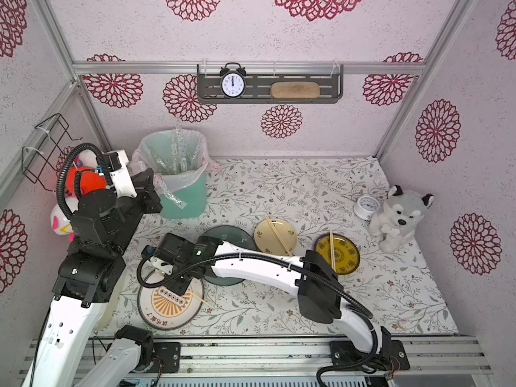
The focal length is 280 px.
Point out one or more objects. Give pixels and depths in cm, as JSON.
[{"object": "clear plastic chopstick wrapper", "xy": [180, 203], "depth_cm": 66.7}, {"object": "cream round plate", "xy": [266, 240], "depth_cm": 97.1}, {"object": "white plush doll yellow glasses", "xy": [62, 225], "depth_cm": 80.9}, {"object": "dark green glass plate", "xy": [234, 235], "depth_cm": 98.7}, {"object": "green trash bin with bag", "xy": [179, 162], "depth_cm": 93.1}, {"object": "white orange patterned plate", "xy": [160, 306], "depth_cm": 83.9}]
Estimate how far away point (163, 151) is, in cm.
95.1
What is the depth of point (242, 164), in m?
1.222
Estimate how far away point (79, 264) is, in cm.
43.7
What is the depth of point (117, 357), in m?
0.587
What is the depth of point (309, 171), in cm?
119.5
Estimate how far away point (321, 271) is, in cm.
53.2
